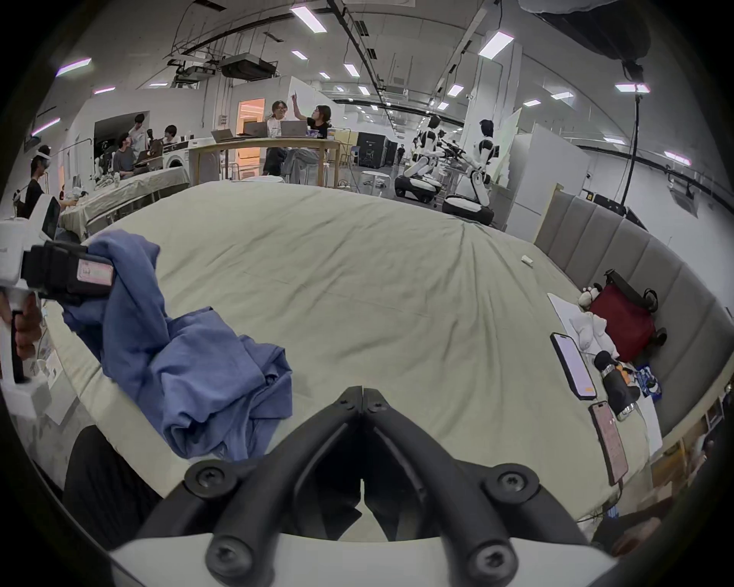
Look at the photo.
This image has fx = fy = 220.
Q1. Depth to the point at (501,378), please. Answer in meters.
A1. I'd say 0.253 m.

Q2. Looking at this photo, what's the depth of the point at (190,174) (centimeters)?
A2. Estimated at 169.3 cm.

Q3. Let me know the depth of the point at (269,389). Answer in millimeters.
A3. Estimated at 167 mm.

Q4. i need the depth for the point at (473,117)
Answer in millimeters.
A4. About 3813 mm.

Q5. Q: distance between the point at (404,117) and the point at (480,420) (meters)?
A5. 8.910 m

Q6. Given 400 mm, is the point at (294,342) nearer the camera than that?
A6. yes

